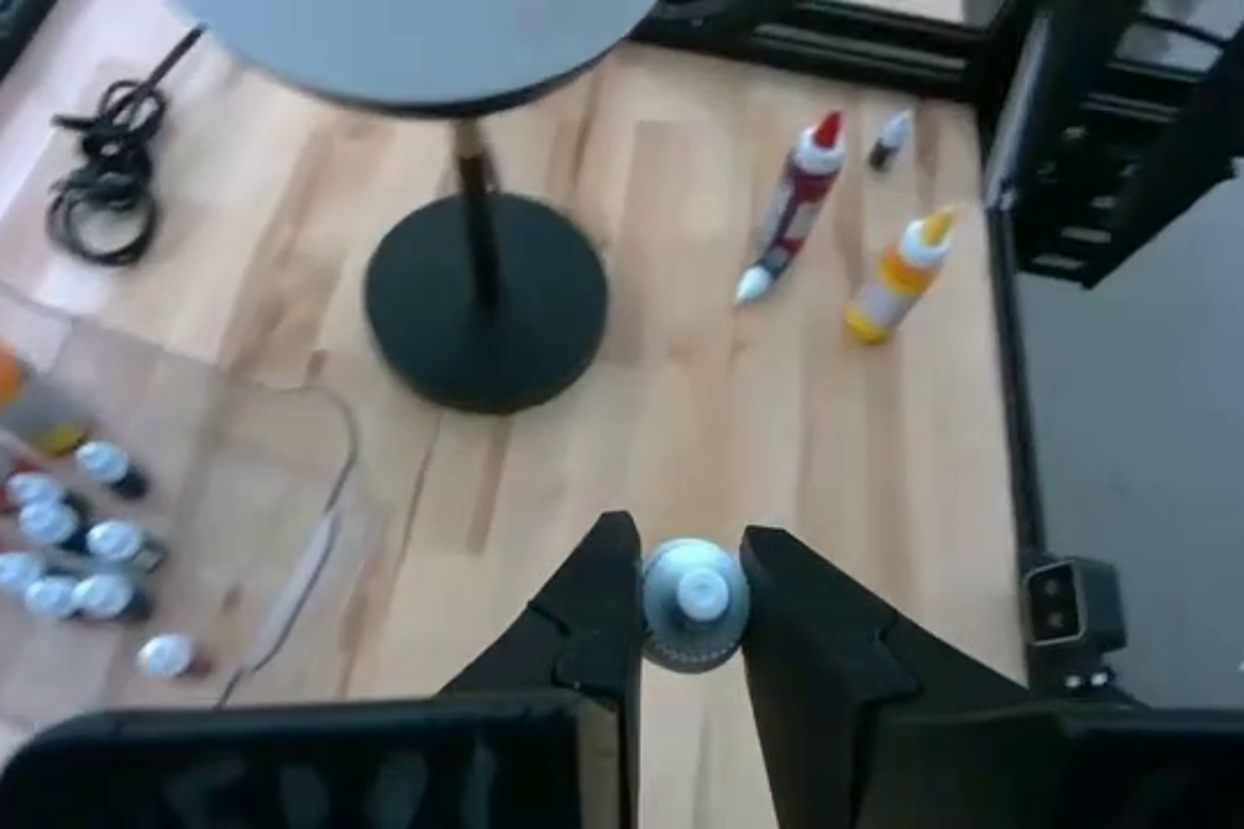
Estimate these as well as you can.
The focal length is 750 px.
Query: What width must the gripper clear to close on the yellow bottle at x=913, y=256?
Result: 1.4 inches
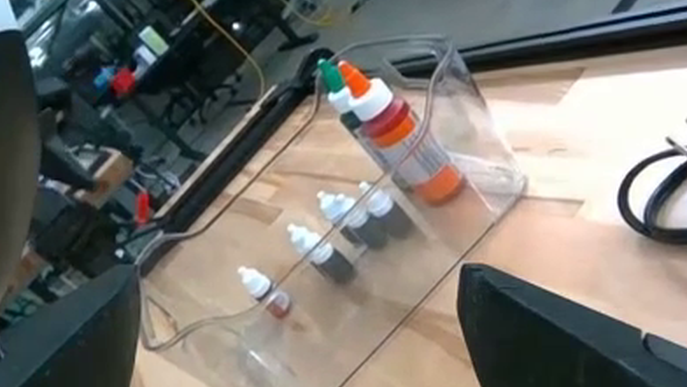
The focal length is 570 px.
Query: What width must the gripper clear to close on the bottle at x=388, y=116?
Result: 1.2 inches
